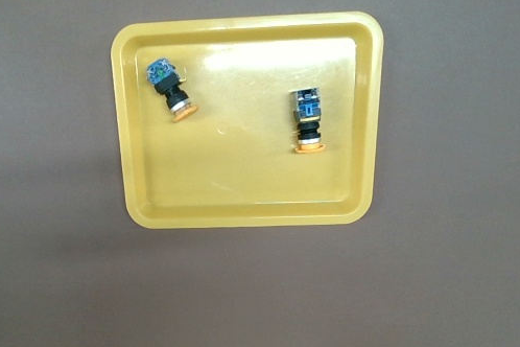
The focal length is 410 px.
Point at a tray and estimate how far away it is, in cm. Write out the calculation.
Pixel: (237, 172)
Edges: (118, 129), (377, 116)
Size in pixels = √((377 - 118)² + (129 - 116)²) = 259 px
Physical size ≈ 32.9 cm
Depth = focal length · physical size / size in pixels = 410 · 32.9 / 259 = 52.1 cm
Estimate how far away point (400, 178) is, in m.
0.549
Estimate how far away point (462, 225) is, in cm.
56.2
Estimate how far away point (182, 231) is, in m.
0.591
